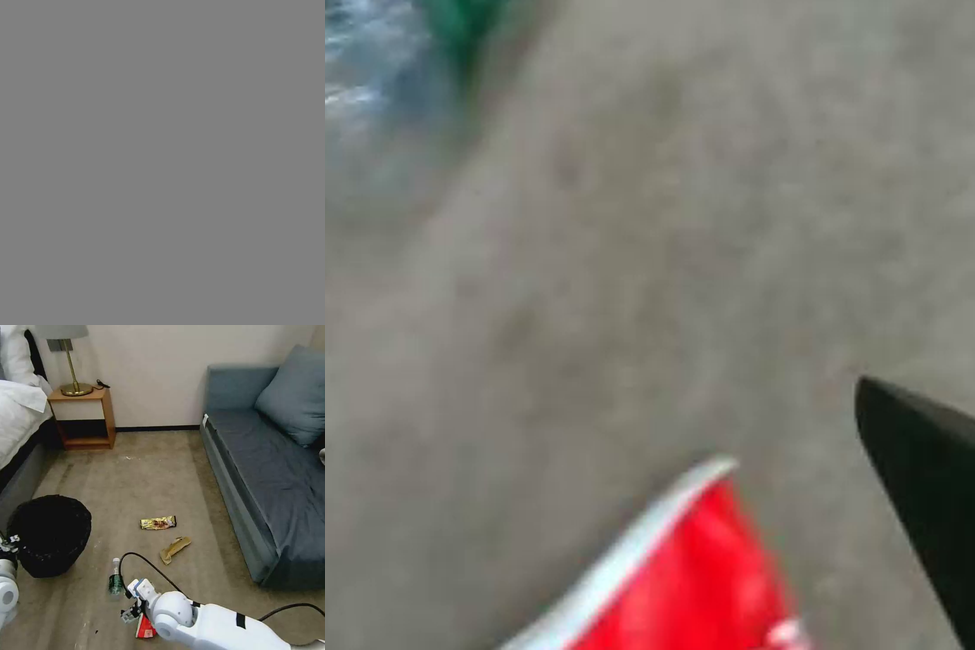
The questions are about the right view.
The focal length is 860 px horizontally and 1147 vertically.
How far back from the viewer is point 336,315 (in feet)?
0.821

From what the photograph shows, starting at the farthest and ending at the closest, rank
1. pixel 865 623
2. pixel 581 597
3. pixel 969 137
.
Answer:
pixel 969 137 > pixel 865 623 > pixel 581 597

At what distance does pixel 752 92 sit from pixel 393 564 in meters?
0.163

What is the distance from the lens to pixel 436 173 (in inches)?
10.48

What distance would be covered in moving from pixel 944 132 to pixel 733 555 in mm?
135

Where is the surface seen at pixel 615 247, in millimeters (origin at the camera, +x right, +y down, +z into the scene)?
(-11, -18, 274)

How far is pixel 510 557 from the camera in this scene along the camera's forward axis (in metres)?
0.248

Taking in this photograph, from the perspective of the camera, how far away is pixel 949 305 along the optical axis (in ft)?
0.969

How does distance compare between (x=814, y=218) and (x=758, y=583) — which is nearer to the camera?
(x=758, y=583)

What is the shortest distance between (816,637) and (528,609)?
0.084m

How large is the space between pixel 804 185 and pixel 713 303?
0.044 metres

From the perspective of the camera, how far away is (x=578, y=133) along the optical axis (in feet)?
0.917

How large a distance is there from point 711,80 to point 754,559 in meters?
0.119

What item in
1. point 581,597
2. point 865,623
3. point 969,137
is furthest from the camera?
point 969,137

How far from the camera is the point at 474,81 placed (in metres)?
0.243

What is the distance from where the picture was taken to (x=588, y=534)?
254 millimetres

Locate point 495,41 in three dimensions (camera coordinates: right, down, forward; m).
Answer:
(-0.045, -0.062, 0.243)

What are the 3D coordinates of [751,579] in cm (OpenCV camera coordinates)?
(2.6, 5.2, 24.5)

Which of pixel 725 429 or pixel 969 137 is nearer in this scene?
pixel 725 429

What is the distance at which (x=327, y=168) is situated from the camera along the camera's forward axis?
22.7 cm

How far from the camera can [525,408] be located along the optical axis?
0.845ft

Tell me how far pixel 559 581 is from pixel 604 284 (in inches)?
2.76
